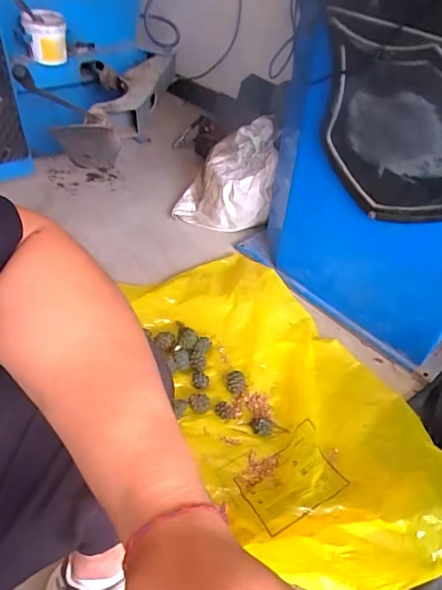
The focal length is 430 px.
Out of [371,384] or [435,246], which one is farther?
[371,384]

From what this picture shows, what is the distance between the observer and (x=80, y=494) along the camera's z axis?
0.346 m

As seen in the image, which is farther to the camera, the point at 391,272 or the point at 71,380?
the point at 391,272

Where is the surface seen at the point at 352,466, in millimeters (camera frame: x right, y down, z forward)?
(257, 334, 824)

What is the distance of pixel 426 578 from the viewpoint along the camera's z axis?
64.9 cm

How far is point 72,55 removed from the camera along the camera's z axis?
1.448 meters

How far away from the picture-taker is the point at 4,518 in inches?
12.95

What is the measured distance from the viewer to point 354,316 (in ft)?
3.653

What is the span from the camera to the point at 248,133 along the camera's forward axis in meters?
1.197

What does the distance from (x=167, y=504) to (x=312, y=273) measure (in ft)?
3.333

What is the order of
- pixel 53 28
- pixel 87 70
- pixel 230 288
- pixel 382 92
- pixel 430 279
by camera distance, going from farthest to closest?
pixel 87 70 > pixel 53 28 > pixel 230 288 > pixel 430 279 > pixel 382 92

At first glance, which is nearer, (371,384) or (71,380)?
(71,380)

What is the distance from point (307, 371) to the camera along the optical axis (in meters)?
0.977

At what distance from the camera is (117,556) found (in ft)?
1.814

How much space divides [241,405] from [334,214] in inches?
19.55

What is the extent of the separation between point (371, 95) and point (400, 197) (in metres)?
0.200

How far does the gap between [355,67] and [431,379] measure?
2.277 feet

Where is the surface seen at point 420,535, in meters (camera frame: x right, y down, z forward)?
(0.322, 0.388, 0.675)

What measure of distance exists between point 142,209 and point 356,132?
791 mm

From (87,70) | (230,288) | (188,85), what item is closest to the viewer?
(230,288)

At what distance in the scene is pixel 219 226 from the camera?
1.370 m

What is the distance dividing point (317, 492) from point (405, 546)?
15.8 cm

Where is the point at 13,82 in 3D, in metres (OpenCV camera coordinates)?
(-0.585, -0.598, 1.268)
